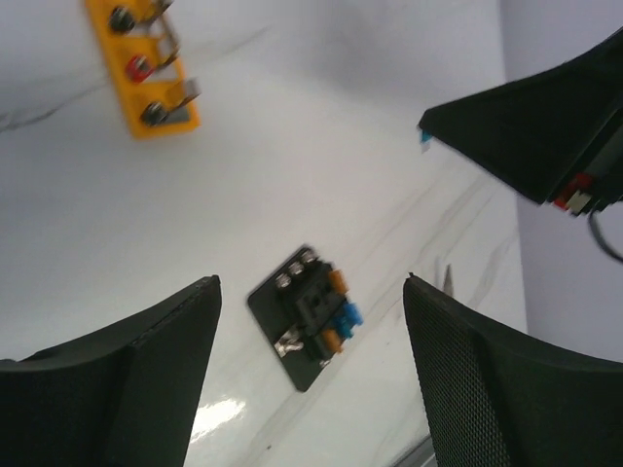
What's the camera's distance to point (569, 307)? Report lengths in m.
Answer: roughly 0.646 m
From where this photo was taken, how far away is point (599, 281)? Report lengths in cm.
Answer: roughly 61.8 cm
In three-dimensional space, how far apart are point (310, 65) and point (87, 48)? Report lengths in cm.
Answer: roughly 16.8 cm
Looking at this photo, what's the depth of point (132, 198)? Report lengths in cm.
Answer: roughly 20.2 cm
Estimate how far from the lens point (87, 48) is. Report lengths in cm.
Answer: roughly 19.1 cm
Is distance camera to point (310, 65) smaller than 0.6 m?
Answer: yes
